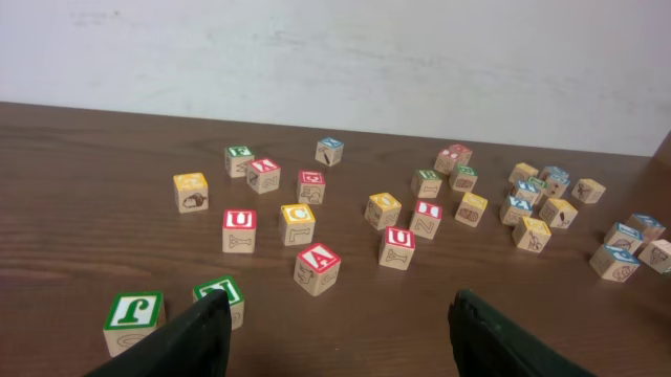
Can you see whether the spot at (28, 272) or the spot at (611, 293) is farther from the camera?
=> The spot at (611, 293).
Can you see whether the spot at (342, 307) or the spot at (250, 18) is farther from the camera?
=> The spot at (250, 18).
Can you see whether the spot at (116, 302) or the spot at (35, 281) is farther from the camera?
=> The spot at (35, 281).
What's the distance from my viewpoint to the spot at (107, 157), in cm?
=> ~42.7 centimeters.
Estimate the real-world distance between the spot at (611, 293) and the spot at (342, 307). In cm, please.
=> ~31.6 centimeters.
